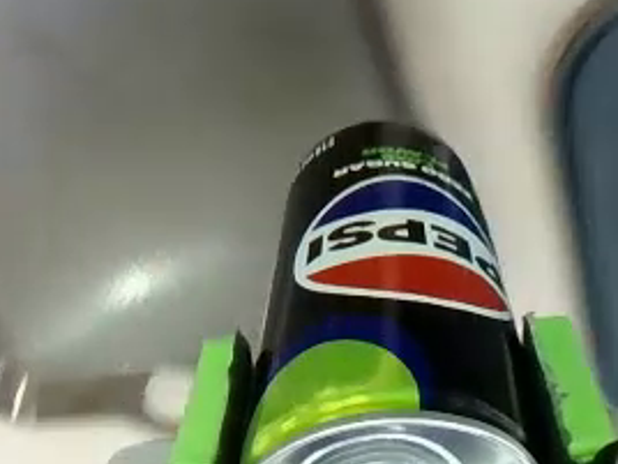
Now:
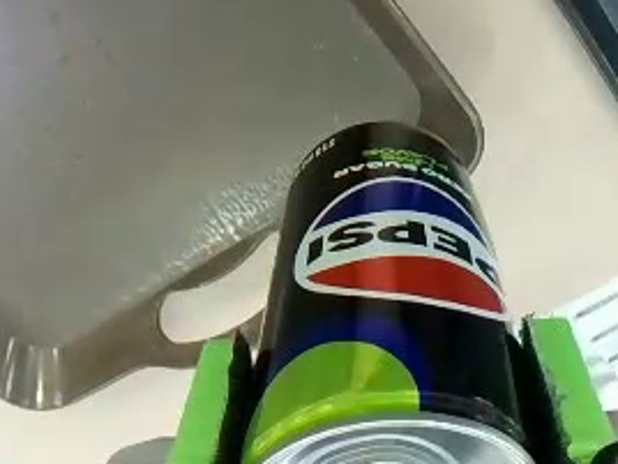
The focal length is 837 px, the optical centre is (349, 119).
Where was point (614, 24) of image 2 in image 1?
[604, 299]
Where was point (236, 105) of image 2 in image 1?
hidden
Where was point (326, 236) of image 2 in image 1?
on the gripper
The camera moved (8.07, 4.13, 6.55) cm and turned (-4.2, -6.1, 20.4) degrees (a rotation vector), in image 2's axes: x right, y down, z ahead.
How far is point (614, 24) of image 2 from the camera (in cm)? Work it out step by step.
Match in image 1: (604, 299)
Lens distortion: too large to triangulate
Estimated depth: about 31.7 cm
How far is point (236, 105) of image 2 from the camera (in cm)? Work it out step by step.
Match in image 1: hidden, so can't triangulate
Estimated depth: about 33.4 cm
